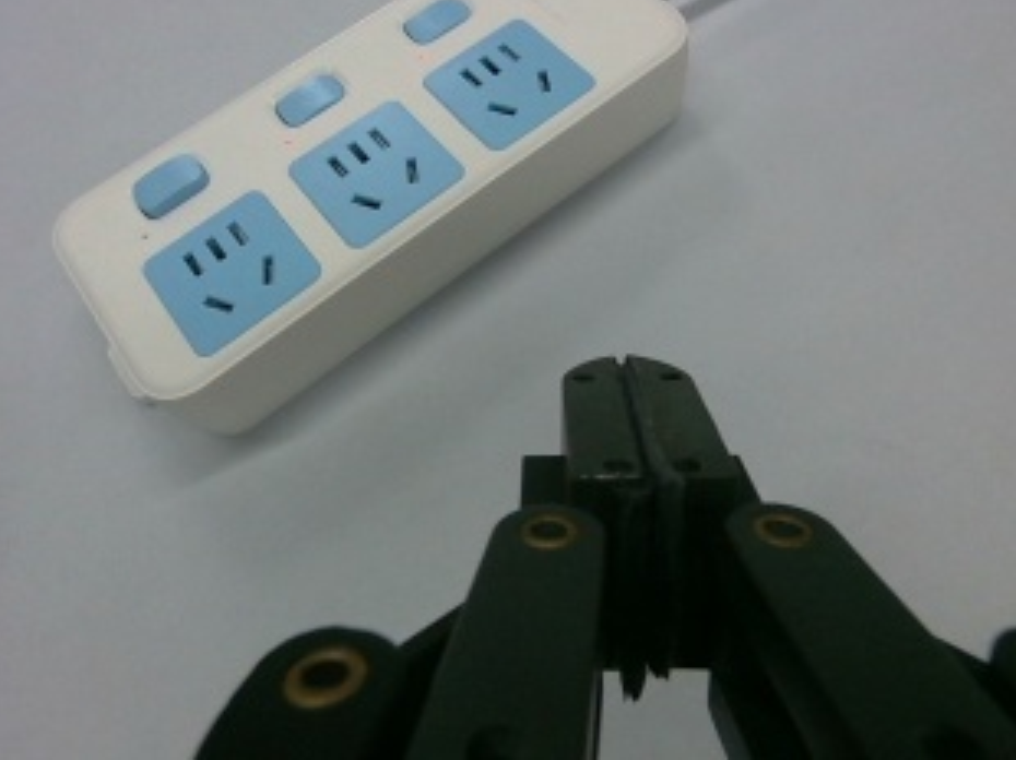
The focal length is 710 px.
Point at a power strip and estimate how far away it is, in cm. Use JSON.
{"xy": [378, 188], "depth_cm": 17.4}
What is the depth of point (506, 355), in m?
0.187
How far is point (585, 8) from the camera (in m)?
0.193
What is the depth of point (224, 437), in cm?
18.3
